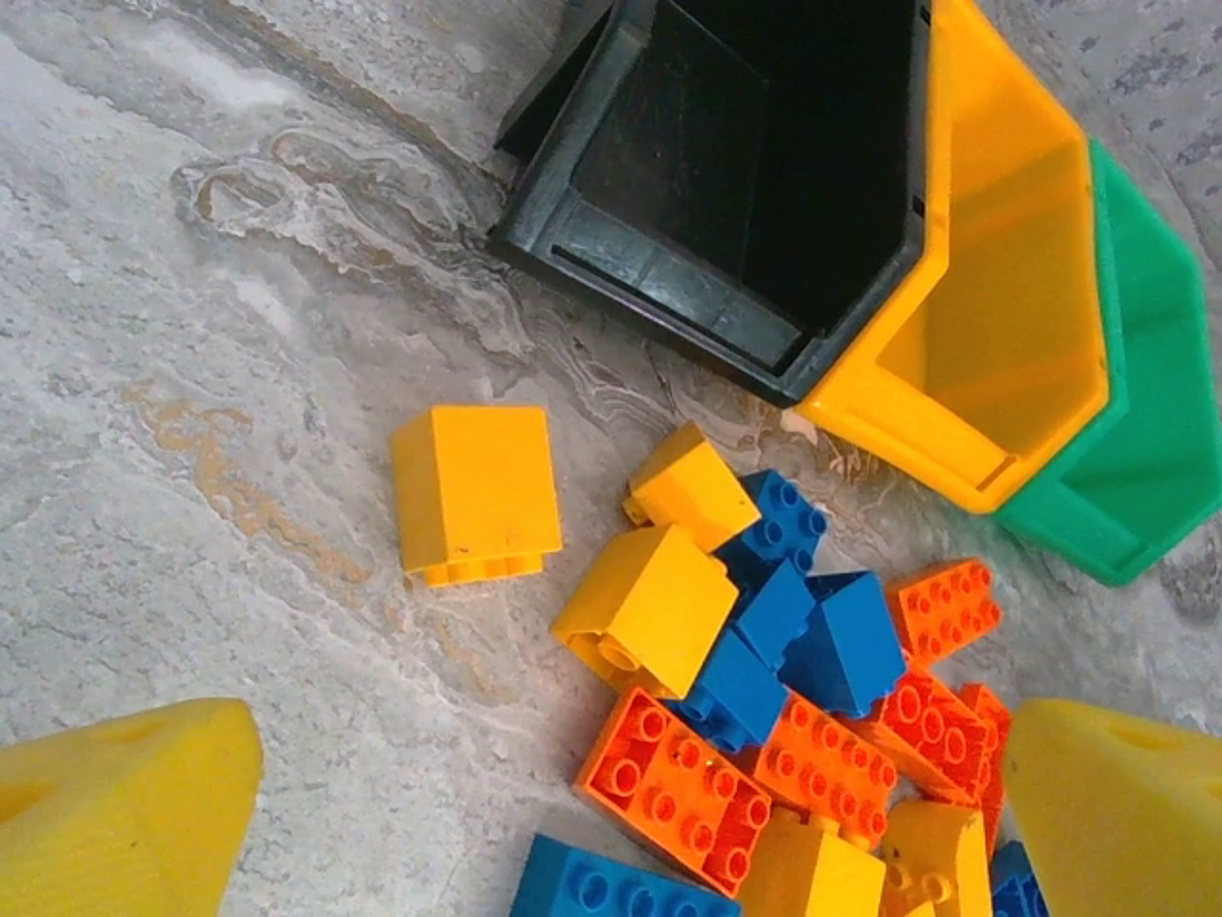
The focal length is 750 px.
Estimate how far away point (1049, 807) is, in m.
0.09
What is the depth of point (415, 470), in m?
0.19
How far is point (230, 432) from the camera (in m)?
0.18
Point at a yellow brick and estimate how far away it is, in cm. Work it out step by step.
Position in the image: (474, 490)
Opposite edges: (466, 406), (485, 579)
Apparent span = √((485 - 466)² + (579 - 406)²) = 174 px
Real span ≈ 4.5 cm
Distance from the camera = focal length · real span / apparent span = 750 · 4.5 / 174 = 19.4 cm
